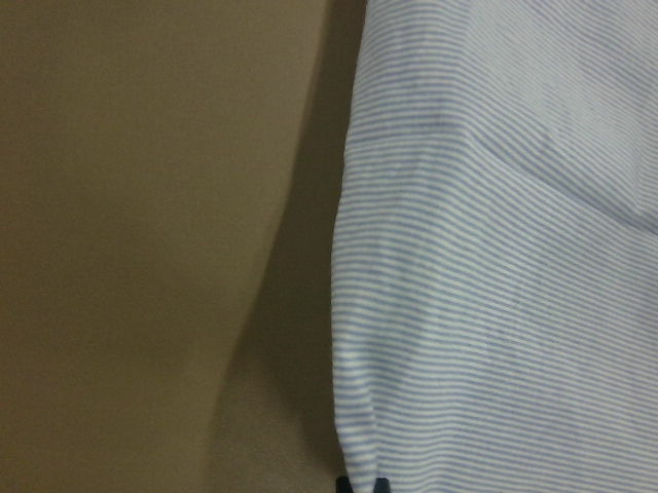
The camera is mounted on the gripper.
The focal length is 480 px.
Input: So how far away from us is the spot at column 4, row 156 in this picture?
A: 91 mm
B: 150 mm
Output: B
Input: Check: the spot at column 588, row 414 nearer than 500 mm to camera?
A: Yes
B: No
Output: A
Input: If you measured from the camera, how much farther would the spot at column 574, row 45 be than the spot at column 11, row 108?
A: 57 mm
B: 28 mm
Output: A
